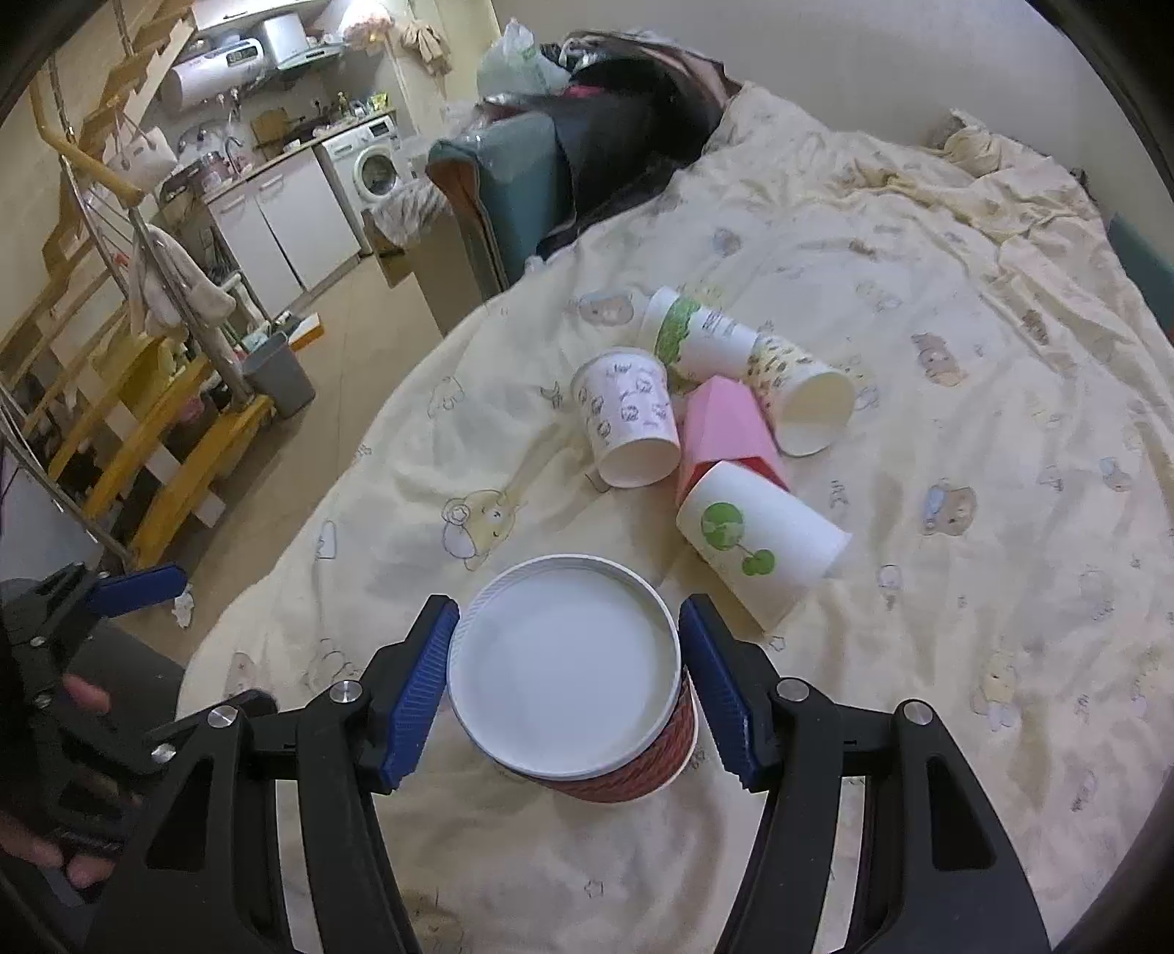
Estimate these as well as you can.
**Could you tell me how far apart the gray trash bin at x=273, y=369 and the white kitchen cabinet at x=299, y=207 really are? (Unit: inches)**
roughly 52.0 inches

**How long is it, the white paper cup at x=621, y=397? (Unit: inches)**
roughly 3.6 inches

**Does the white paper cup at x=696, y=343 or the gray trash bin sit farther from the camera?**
the gray trash bin

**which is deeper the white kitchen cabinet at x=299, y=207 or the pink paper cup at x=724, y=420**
the white kitchen cabinet

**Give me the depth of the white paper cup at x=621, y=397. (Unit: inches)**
roughly 10.8 inches

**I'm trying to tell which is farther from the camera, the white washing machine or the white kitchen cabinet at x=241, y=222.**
the white washing machine

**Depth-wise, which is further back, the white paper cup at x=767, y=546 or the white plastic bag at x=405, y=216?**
the white plastic bag

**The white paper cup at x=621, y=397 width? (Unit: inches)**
roughly 2.2 inches

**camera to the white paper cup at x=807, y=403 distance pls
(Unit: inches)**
roughly 10.5 inches

